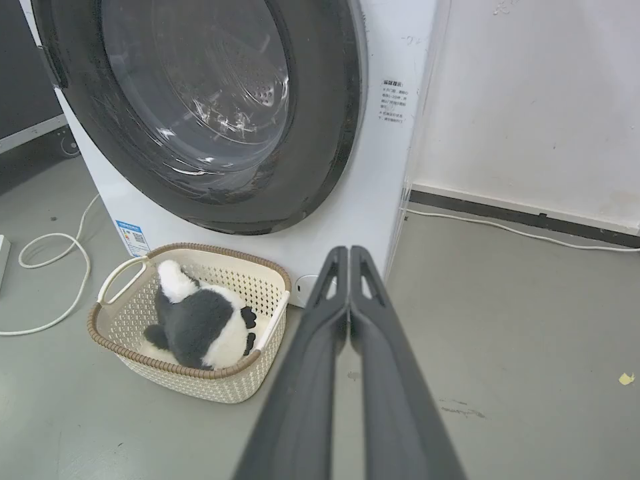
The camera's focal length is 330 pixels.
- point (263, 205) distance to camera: 48.6 cm
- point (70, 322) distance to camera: 70.8 cm
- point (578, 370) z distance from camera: 61.1 cm
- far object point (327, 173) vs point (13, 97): point (13, 97)
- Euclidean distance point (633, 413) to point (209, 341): 76.3 cm
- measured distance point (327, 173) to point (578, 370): 64.2 cm
